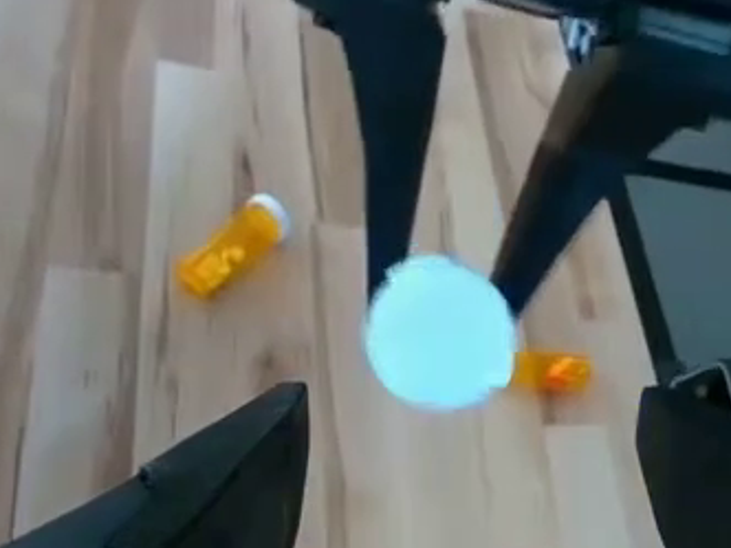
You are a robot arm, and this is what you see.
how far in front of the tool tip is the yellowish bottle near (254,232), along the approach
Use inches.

~10.6 inches

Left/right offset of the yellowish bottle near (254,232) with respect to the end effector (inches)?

3.9 inches left

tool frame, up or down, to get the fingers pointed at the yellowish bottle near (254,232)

down

